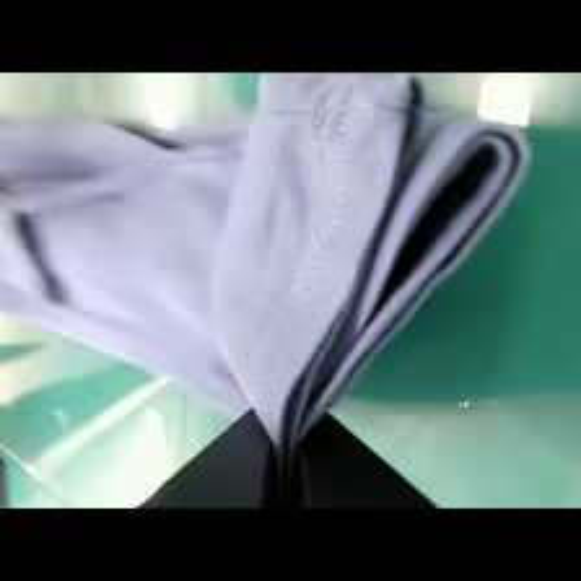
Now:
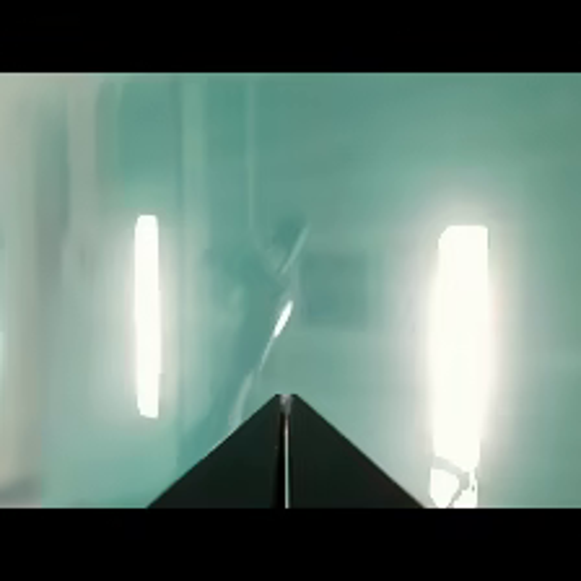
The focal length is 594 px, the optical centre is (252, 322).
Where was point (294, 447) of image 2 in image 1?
on the gripper
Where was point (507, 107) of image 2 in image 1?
out of view
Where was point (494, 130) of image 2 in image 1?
out of view
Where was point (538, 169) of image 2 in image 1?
out of view
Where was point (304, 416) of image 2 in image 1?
on the gripper
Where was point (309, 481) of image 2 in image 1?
on the gripper
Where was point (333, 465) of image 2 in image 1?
on the gripper
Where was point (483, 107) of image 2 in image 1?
out of view
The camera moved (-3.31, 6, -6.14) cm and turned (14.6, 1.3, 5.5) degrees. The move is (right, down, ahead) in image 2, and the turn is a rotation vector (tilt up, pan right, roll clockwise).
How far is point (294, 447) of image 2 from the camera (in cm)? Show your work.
Match in image 1: it moves with the camera, so can't triangulate
Estimated depth: about 14.1 cm
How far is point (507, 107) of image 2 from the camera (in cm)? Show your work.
Match in image 1: out of view, so can't triangulate
Estimated depth: about 32.2 cm
